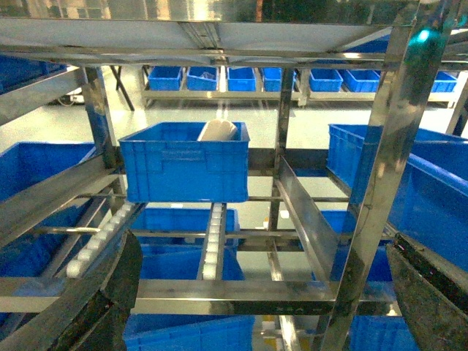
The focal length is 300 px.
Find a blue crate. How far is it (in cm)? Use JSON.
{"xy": [170, 166], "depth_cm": 73.2}
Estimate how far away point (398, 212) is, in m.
0.641
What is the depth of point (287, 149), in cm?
112.2
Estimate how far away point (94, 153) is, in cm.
108.0
